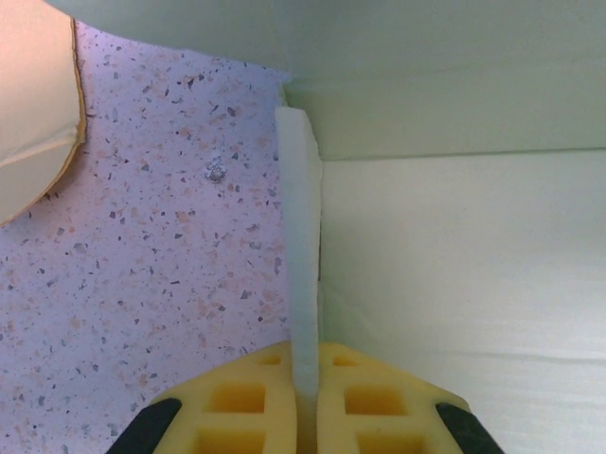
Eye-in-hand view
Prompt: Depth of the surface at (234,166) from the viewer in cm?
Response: Somewhere near 11.8 cm.

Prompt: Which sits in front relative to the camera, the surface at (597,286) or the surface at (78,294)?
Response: The surface at (597,286).

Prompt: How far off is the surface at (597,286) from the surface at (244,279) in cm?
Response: Close to 9.5 cm.

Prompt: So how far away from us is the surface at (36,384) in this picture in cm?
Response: About 12.7 cm from the camera.

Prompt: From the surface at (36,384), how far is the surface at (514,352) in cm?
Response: 15.3 cm or so.

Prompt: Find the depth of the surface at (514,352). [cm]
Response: Roughly 9.4 cm from the viewpoint.

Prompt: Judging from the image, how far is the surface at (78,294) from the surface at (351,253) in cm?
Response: Estimated: 9.5 cm.

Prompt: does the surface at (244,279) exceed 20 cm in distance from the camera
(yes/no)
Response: No.

